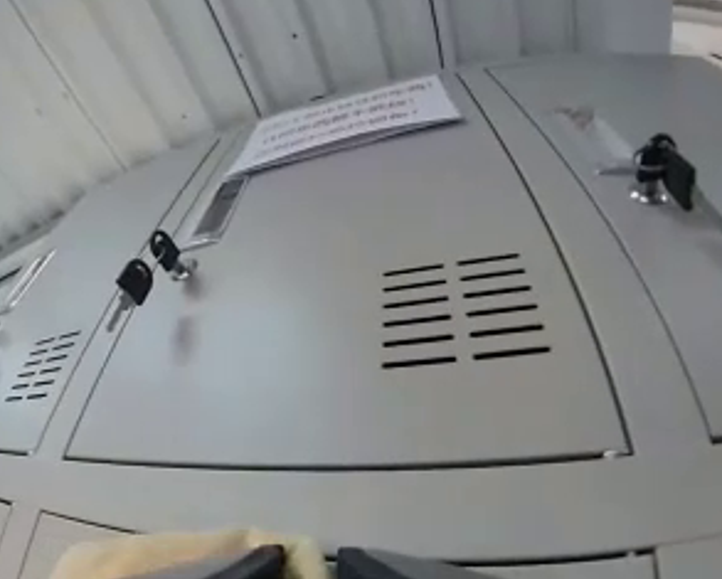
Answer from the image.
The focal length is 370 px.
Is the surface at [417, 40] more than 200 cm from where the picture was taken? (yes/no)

no

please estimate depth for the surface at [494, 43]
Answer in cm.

It's roughly 127.7 cm from the lens.

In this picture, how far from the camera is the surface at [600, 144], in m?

About 0.232 m.

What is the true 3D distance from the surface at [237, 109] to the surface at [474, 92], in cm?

Looks like 134.7 cm.

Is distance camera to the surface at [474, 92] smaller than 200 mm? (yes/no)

no

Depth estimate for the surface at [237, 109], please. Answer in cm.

Approximately 142.2 cm.

